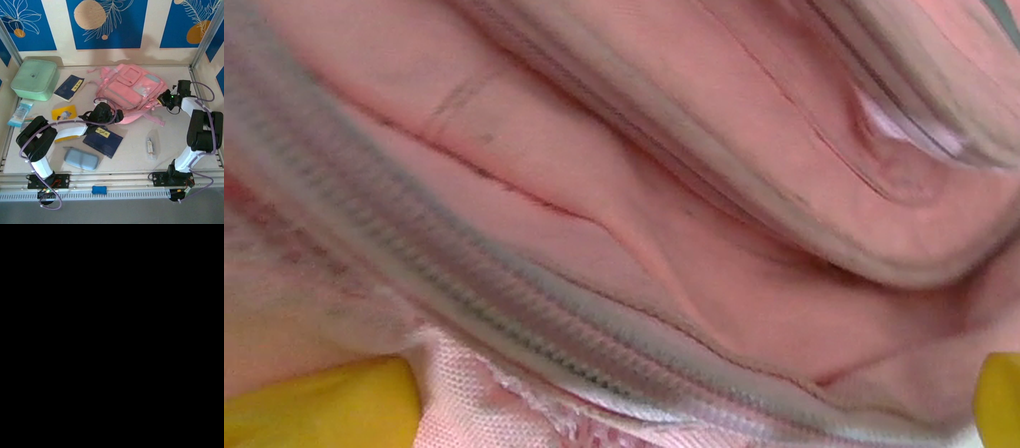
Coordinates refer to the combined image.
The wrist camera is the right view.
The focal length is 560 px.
How far left or right of the fingertips is the grey zipper at x=484, y=312? Answer in centimetres.
3.0 centimetres to the left
Looking through the wrist camera, do I go up or down to face the grey zipper at x=484, y=312 head-on?
up
camera to the grey zipper at x=484, y=312 distance pls
Answer in centimetres.
~8.1 centimetres
